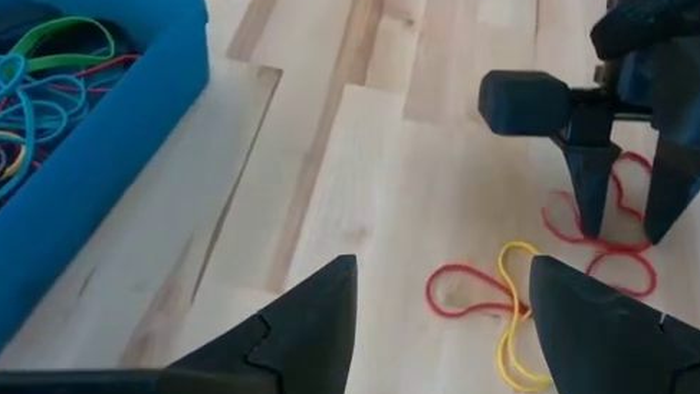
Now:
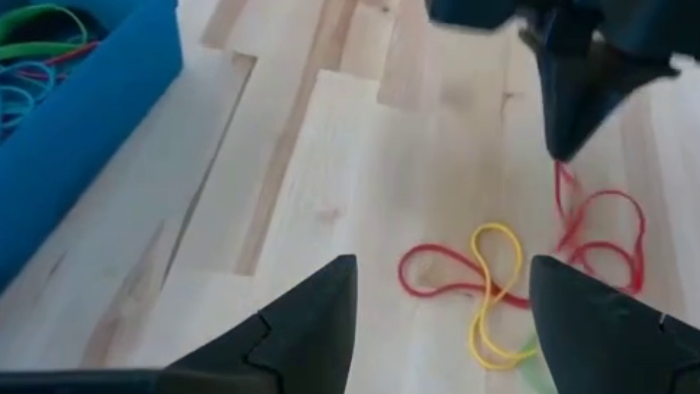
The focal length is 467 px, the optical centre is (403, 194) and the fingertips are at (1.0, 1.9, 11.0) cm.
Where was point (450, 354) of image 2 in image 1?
[478, 374]
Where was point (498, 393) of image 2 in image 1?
out of view
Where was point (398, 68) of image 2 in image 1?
[424, 82]
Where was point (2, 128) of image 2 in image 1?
[36, 143]
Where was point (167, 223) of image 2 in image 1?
[196, 239]
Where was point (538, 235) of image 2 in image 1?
[563, 253]
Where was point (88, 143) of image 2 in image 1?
[120, 158]
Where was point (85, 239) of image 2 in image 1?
[115, 254]
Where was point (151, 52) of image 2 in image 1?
[181, 67]
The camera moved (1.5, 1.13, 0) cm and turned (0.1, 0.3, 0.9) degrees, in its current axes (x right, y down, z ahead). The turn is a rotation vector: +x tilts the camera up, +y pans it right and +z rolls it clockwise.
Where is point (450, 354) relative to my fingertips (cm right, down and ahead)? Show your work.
Match in image 1: (478, 374)
Lens distortion: small
With the camera's turn undone = (478, 374) rotated by (-0.1, -0.3, -0.9) degrees = (478, 374)
Parallax in x = 478 - 450 = 28 px
Pixels from centre = 478 - 403 = 75 px
Depth = (focal length * move right - pixels from centre * move ahead) / parallax = (467 * 1.5 - 75 * 0) / 28 = (700.5 - 0) / 28 = 700.5 / 28 = 25.0 cm
Right of the camera = (x - centre x) * depth / focal length = (450 - 403) * 25.0 / 467 = 2.5 cm
Down from the camera = (y - centre y) * depth / focal length = (354 - 194) * 25.0 / 467 = 8.6 cm
From the fingertips = (right, down, depth) - fingertips = (2.5, 8.6, 25.0) - (1.0, 1.9, 11.0) = (1.5, 6.7, 14.0) cm
Between the fingers? no
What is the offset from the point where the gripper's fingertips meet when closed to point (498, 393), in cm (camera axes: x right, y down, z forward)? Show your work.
Match in image 1: out of view, so can't triangulate
Depth ≈ 23.8 cm
Right of the camera = (x - centre x) * depth / focal length = (498 - 403) * 23.8 / 467 = 4.8 cm
Down from the camera = (y - centre y) * depth / focal length = (393 - 194) * 23.8 / 467 = 10.1 cm
From the fingertips = (right, down, depth) - fingertips = (4.8, 10.1, 23.8) - (1.0, 1.9, 11.0) = (3.8, 8.2, 12.8) cm
Between the fingers? no
